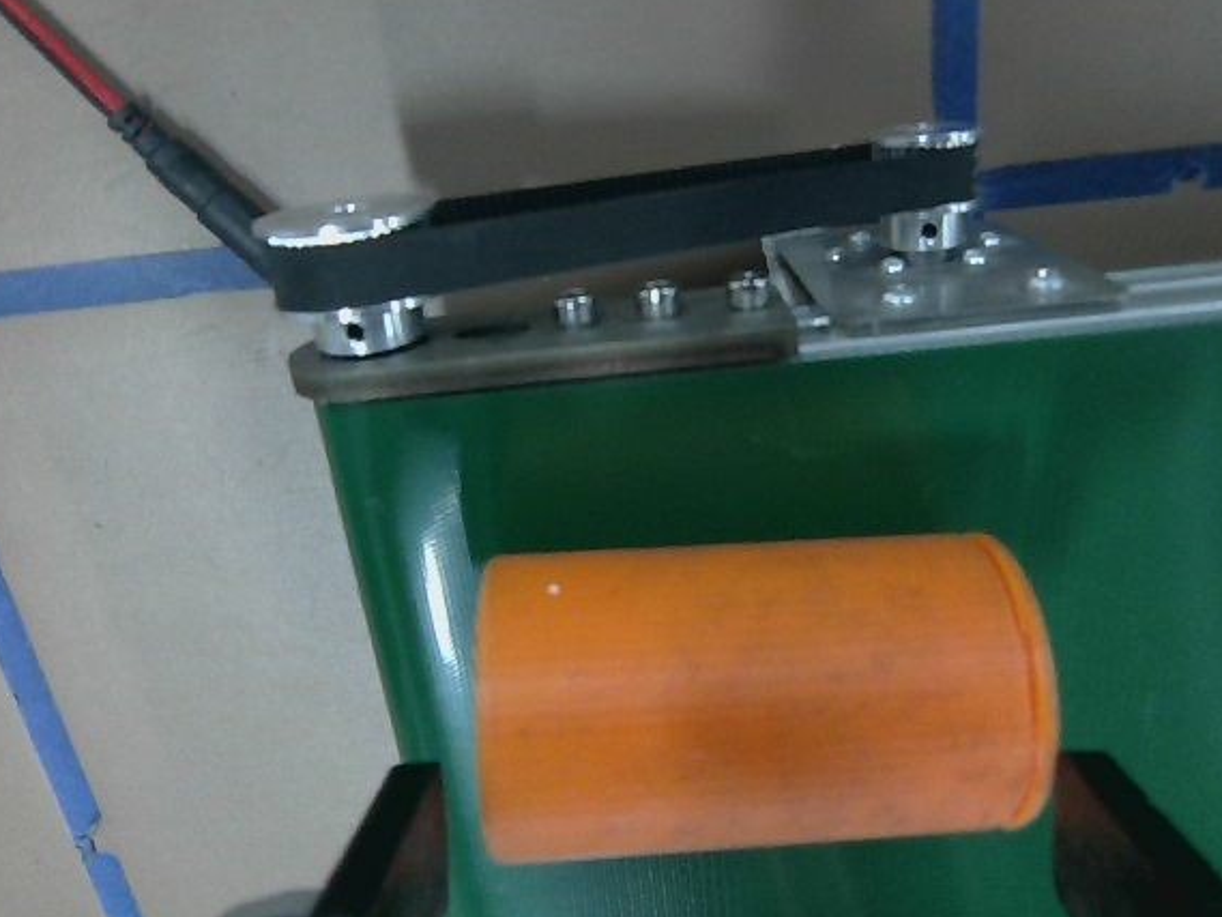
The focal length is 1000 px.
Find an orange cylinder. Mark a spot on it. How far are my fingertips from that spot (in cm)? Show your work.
Where the fingertips would meet: pixel (740, 779), depth ≈ 16.0 cm
Orange cylinder: pixel (735, 696), depth ≈ 14.7 cm
Ahead = object depth − fingertip depth = 14.7 − 16.0 = -1.3 cm
Right of the fingertips ≈ -0.2 cm
Down from the fingertips ≈ -1.7 cm
Straight-line distance = √(ahead² + right² + down²) = √((-1.3)² + (-0.2)² + (-1.7)²) = 2.1 cm
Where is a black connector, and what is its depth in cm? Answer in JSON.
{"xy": [220, 205], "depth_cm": 20.7}
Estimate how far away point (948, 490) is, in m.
0.170
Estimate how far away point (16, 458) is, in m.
0.232
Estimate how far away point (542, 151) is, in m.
0.212
